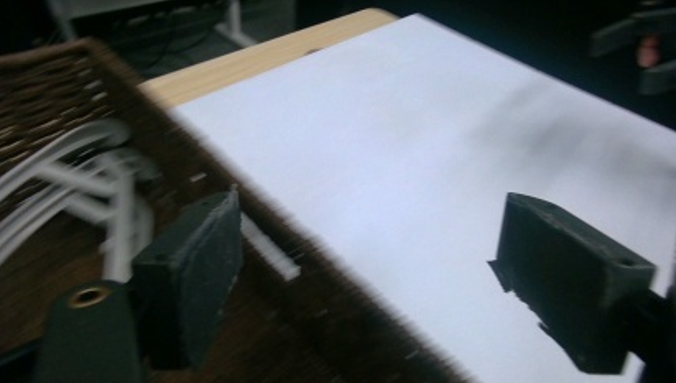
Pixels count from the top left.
### Estimate the distance between the camera and point column 173, row 97.
45.3 cm

### What's the camera's distance to point column 130, row 232?
27.0 cm

### What's the range from the camera to point column 273, row 183?
35.4 cm

### Taking point column 553, row 87 as the reference, how far behind it is point column 268, row 38 in depth?
138.9 cm

### Is point column 540, row 148 out past 20 cm from the camera? True or false?
true

